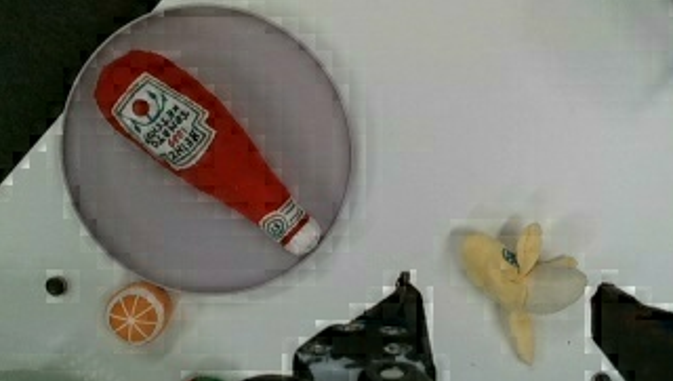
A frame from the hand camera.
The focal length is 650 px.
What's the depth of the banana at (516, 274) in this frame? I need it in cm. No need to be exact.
54 cm.

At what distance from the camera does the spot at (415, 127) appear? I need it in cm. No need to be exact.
56 cm.

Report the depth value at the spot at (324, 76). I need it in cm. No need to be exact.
56 cm.

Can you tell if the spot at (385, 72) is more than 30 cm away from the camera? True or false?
True.

